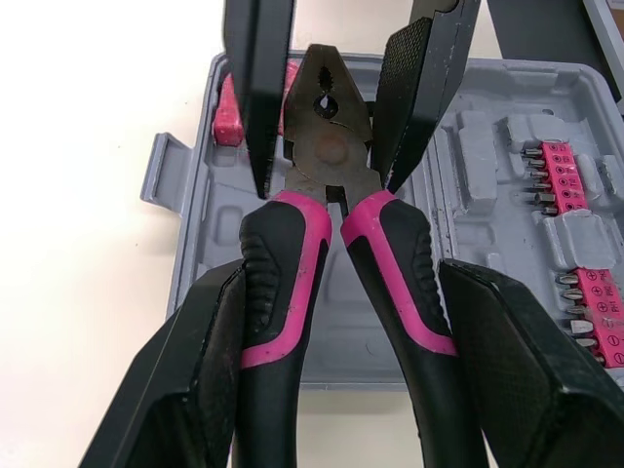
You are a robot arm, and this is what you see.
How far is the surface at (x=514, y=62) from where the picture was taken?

Approximately 23.7 cm

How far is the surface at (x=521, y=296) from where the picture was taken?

Approximately 7.1 cm

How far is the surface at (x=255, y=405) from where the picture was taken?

Approximately 7.5 cm

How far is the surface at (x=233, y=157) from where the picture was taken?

Approximately 21.7 cm

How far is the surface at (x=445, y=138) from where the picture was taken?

Approximately 21.9 cm

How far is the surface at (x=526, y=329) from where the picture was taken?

Approximately 6.3 cm

